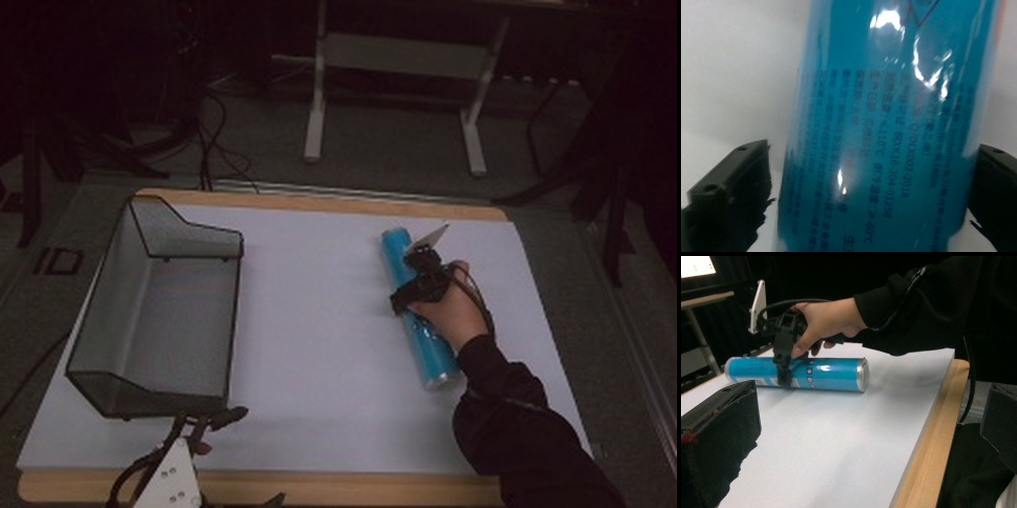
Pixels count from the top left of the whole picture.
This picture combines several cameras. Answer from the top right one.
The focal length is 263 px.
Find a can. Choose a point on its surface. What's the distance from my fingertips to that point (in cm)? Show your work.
Where the fingertips would meet: at (859, 159), depth ≈ 11.2 cm
Can: at (884, 150), depth ≈ 5.4 cm
Forward = object depth - fingertip depth = 5.4 - 11.2 = -5.8 cm
Right of the fingertips ≈ 0.1 cm
Down from the fingertips ≈ -0.5 cm
Total distance = sqrt(forward^2 + right^2 + down^2) = sqrt((-5.8)^2 + 0.1^2 + (-0.5)^2) = 5.8 cm
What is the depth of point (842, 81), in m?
0.06
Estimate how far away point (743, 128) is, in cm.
12.0
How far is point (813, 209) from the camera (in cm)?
5.9
